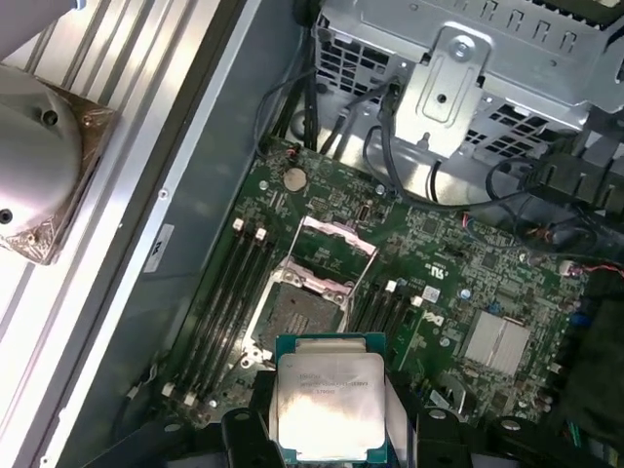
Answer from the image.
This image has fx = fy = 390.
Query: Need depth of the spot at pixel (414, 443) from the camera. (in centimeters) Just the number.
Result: 10.4
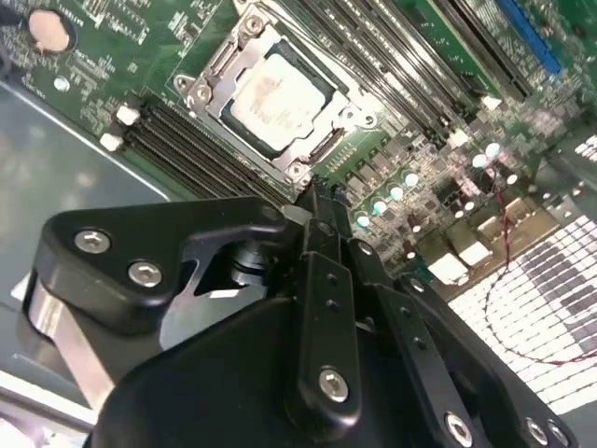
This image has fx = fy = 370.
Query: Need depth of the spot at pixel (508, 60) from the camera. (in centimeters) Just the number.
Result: 19.0
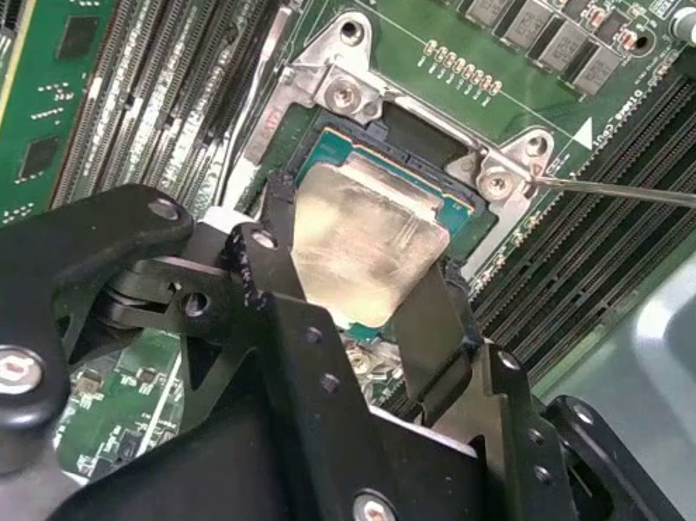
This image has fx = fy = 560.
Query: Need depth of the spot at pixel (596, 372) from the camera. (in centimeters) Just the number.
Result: 18.2
